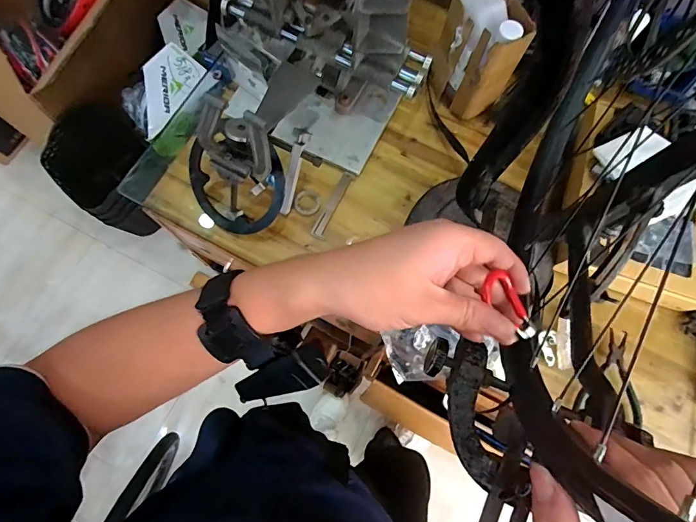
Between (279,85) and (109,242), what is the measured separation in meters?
1.218

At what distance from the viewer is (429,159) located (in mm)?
741

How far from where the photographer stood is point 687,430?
0.621 metres

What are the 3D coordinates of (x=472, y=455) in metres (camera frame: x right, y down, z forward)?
(0.083, 0.131, 0.267)

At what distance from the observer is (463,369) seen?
0.906 ft

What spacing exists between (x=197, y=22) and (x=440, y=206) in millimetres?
1397

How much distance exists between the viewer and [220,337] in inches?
10.28

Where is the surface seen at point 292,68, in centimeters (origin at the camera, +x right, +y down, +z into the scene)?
(-9.4, -32.6, 66.0)

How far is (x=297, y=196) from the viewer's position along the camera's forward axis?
0.705 meters

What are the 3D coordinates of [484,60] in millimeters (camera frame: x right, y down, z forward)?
(219, -321, 631)

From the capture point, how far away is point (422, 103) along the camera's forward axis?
0.772 meters

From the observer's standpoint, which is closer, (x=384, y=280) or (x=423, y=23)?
(x=384, y=280)

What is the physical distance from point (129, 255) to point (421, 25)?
136.5cm

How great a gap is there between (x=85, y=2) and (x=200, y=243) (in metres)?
1.240

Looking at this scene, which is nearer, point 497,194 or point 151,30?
point 497,194

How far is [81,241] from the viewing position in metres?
1.572

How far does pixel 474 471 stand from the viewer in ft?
0.869

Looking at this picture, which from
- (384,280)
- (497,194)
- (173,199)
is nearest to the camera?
(384,280)

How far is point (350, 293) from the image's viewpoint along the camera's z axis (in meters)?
0.239

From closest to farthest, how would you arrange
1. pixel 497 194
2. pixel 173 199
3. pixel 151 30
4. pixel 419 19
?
1. pixel 497 194
2. pixel 173 199
3. pixel 419 19
4. pixel 151 30

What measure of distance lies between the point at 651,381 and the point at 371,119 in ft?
2.138

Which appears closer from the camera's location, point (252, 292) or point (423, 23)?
point (252, 292)

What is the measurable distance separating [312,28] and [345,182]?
0.257m
